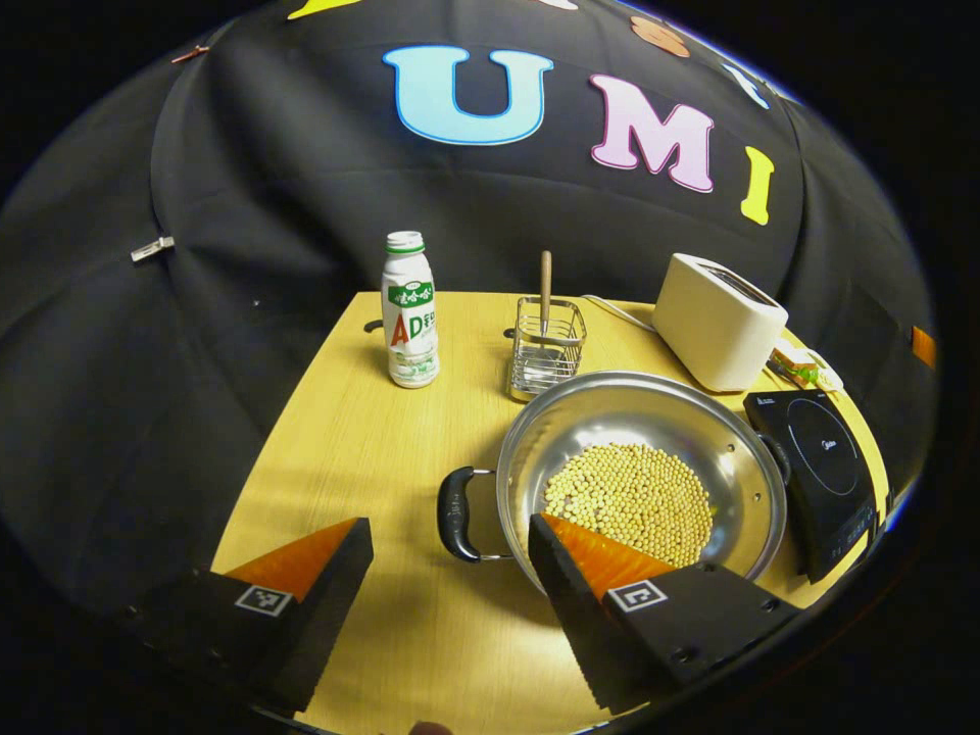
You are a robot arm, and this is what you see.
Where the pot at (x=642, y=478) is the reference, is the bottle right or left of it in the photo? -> Left
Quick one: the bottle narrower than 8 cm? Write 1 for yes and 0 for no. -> 1
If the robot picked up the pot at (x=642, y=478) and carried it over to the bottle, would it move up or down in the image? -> Up
